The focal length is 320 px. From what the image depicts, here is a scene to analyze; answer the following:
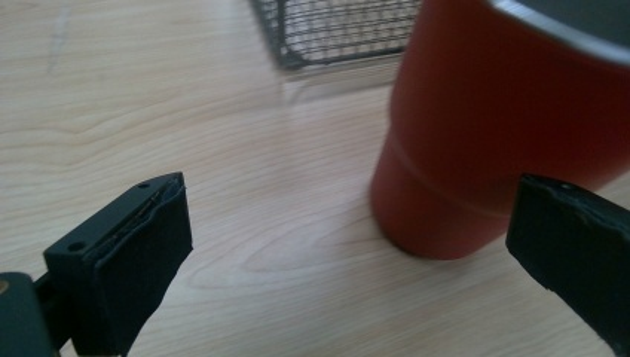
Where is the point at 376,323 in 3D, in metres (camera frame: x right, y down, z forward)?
(0.030, 0.071, 0.157)

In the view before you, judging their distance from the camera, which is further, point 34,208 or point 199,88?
point 199,88

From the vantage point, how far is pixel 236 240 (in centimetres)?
17.5

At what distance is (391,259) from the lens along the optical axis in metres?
0.175

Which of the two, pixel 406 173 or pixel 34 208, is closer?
pixel 406 173

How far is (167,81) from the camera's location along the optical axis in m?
0.235

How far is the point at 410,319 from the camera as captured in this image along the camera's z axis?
159mm

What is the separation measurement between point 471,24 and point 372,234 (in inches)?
4.84

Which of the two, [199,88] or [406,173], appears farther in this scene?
[199,88]

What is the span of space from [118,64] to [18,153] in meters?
0.091

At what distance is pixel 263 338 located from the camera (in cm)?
15.1

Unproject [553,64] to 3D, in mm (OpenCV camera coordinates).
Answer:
(55, -26, 74)

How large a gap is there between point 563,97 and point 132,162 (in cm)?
20.9

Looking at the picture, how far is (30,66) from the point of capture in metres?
0.234

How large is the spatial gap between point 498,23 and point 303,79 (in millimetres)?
180

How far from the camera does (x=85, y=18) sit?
0.268 m

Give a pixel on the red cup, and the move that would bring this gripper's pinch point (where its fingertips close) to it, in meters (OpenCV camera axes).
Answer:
[505,127], offset (0.044, -0.017, -0.020)

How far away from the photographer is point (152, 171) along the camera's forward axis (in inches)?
7.62
